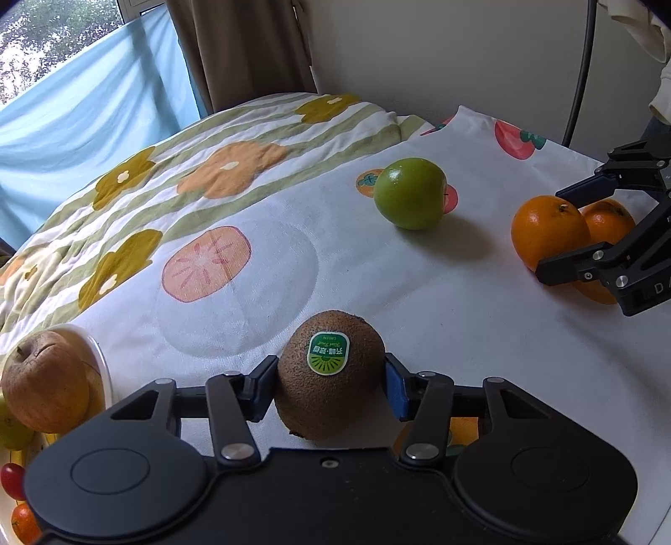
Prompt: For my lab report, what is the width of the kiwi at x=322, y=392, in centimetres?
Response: 4.3 centimetres

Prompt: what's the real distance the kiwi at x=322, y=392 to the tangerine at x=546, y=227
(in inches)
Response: 6.5 inches

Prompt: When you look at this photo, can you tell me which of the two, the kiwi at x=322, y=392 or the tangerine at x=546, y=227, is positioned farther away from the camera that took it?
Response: The tangerine

